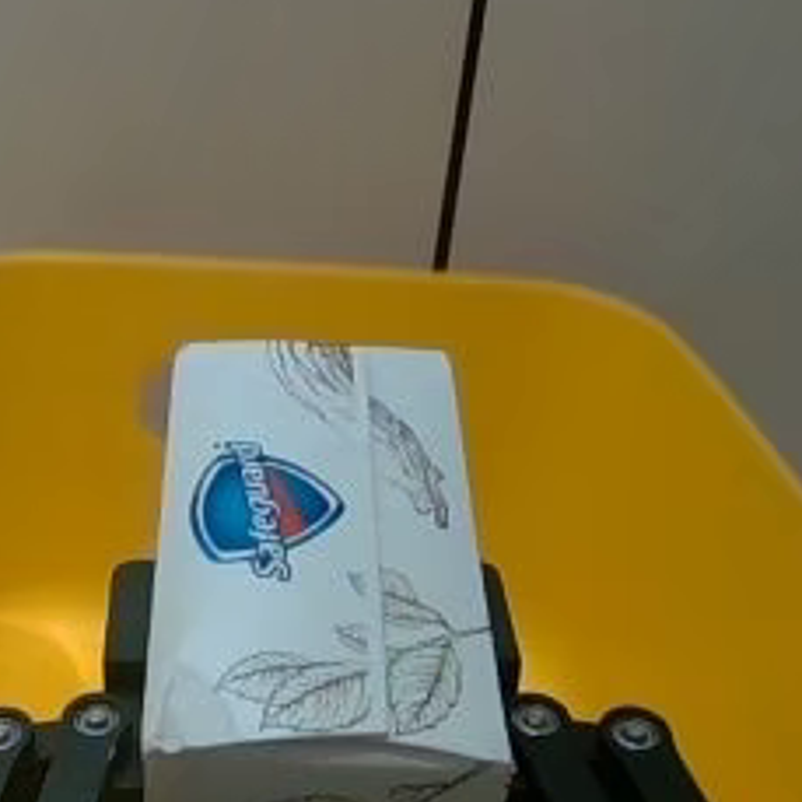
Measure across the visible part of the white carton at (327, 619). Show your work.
Real size ≈ 3.5 cm
Edge pixels: (152, 624), (485, 616)
Size in the image = √((485 - 152)² + (624 - 616)²) = 333 px
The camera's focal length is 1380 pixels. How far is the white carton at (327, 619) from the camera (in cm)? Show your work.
Distance from the camera = focal length × real size / size in the image = 1380 × 3.5 / 333 = 14.5 cm
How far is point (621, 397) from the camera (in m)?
0.377
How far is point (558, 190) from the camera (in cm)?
39.4
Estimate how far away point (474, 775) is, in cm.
13.8
